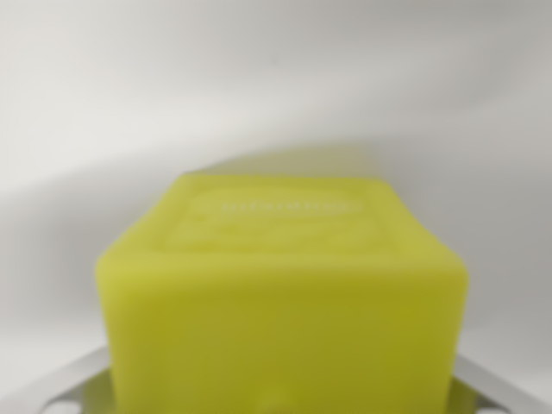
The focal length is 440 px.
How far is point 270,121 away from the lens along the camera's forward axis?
4.28 inches

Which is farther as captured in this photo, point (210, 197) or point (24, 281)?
point (24, 281)

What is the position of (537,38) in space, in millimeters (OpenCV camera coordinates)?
(60, -40, 103)

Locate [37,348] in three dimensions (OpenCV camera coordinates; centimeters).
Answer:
(-7.1, 4.1, 12.7)

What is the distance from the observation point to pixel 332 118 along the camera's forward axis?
109mm

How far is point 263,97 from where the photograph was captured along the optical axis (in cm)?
10.7

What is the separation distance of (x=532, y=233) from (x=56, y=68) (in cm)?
12.7

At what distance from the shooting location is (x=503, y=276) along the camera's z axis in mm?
120

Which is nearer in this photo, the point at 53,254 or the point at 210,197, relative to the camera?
the point at 210,197

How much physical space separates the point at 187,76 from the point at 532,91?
8.4 centimetres

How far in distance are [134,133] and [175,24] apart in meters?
0.03

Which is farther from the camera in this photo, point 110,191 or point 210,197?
point 110,191

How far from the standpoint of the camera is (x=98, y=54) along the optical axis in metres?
0.10

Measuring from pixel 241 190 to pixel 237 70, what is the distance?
0.03m

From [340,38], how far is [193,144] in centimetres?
4.4

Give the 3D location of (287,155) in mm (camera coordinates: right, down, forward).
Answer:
(1, -13, 111)

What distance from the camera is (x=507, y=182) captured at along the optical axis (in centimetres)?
11.3

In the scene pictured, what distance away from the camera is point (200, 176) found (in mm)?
110

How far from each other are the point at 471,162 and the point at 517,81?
2.2cm

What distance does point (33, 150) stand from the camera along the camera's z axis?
0.11 m

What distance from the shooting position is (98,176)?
11.3cm
